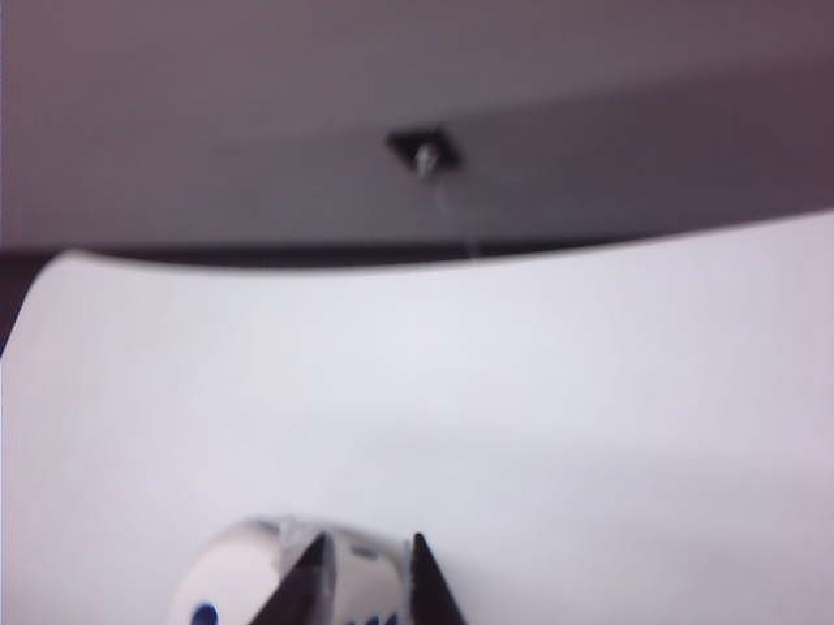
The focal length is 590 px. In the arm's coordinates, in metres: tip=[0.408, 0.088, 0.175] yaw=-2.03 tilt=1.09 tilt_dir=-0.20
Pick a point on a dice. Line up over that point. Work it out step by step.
Dice: at (248, 573)
Going straight down, the gripper lands at: (618, 597)
Offset right in the image ≈ -0.143 m
Offset up in the image ≈ 0.006 m
Image right, in the arm's axes = (cos(yaw), sin(yaw)) = (cos(-2.03), sin(-2.03)) = (-0.443, -0.896)
Image up, in the arm's axes = (-sin(yaw), cos(yaw)) = (0.896, -0.443)
Move = offset right * image right + offset up * image up = -0.143 * (-0.443, -0.896) + 0.006 * (0.896, -0.443) = (0.069, 0.125) m
New position = tip + move = (0.408, 0.088) + (0.069, 0.125) = (0.477, 0.213) m
Length of the move = sqrt(0.069^2 + 0.125^2) = 0.143 m
Lined up to begin with (within 0.02 m)? 0.143 >= 0.02, so no
